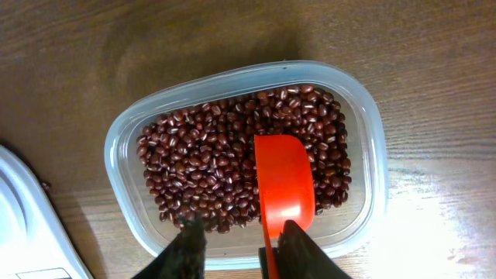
Query: How far sideways must you move the gripper to be aligned with the white scale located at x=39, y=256 (meters)? Answer in JSON. Positive means right.
Result: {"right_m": -0.216}
Query: How far ahead of your fingertips is the white scale, counting only the way the gripper faces (meters)? Answer in JSON.
Result: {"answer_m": 0.112}
Query: vertical offset of the white scale from the tool axis in the tool frame (meters)? Answer in JSON. Use signs: + is up.
Result: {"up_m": -0.148}
